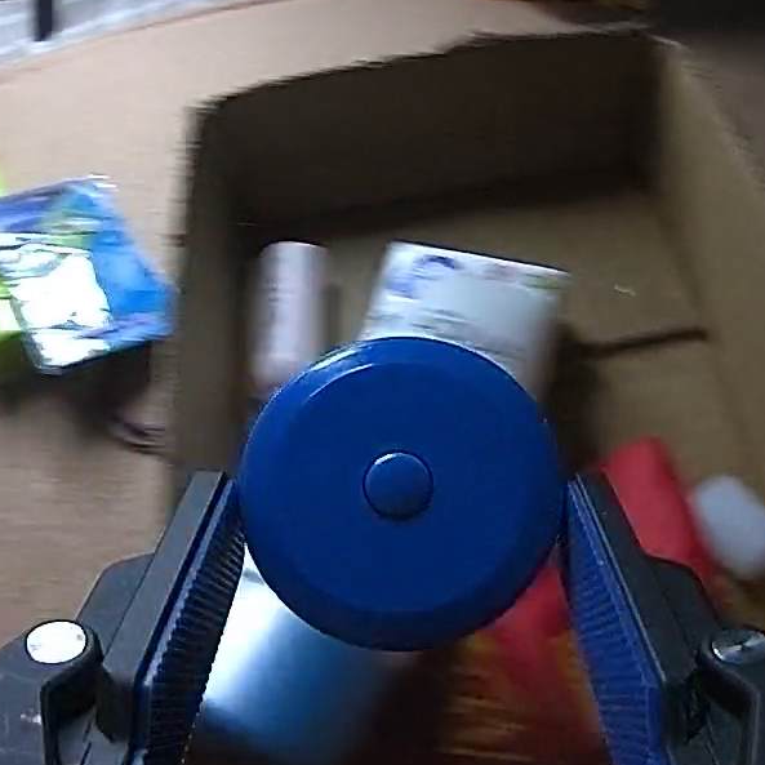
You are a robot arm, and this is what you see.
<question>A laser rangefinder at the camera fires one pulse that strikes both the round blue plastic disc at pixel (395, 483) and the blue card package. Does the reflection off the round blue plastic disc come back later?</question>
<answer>no</answer>
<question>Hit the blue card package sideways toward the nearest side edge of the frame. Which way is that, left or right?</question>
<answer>left</answer>
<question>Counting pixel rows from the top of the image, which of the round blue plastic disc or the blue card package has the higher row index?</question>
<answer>the round blue plastic disc</answer>
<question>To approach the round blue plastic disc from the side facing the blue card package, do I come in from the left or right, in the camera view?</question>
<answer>left</answer>
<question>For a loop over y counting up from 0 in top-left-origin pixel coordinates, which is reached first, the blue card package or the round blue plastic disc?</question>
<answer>the blue card package</answer>
